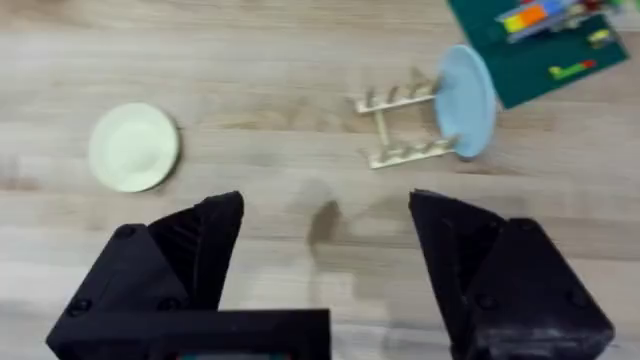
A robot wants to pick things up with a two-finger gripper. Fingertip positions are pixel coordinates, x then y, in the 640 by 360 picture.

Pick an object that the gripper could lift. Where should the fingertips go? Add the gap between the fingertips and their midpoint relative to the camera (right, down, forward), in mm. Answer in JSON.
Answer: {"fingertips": [[566, 60], [575, 86]], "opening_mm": 33, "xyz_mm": [294, -122, 436]}

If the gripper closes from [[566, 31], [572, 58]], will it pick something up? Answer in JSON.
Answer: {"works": false, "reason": "misses"}

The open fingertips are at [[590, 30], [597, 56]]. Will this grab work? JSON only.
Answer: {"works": true}

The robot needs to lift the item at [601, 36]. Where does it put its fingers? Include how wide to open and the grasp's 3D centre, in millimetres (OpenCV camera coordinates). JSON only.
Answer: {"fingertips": [[592, 28], [596, 56]], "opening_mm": 35, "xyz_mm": [323, -159, 437]}

